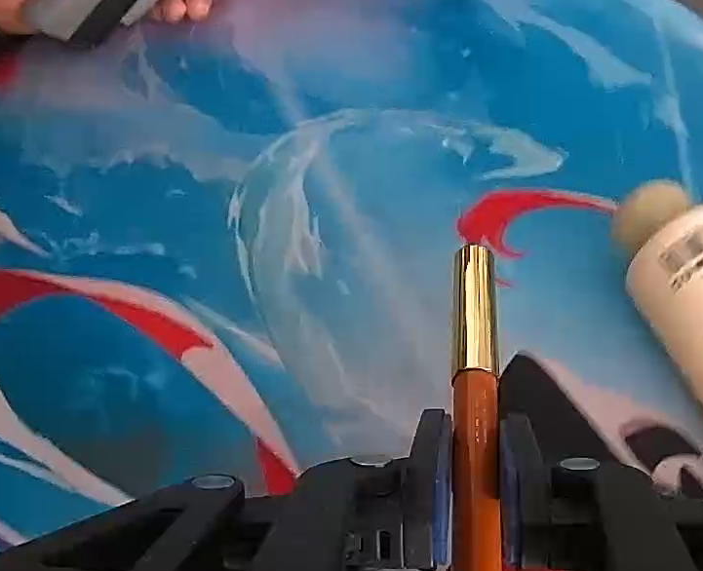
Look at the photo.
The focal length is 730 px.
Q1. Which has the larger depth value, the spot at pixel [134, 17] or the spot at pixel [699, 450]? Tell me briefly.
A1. The spot at pixel [134, 17] sits farther back.

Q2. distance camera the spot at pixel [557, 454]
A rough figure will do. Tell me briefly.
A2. The depth is 179 millimeters.

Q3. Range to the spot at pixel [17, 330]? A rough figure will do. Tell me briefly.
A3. The camera is 208 millimeters from the spot at pixel [17, 330].

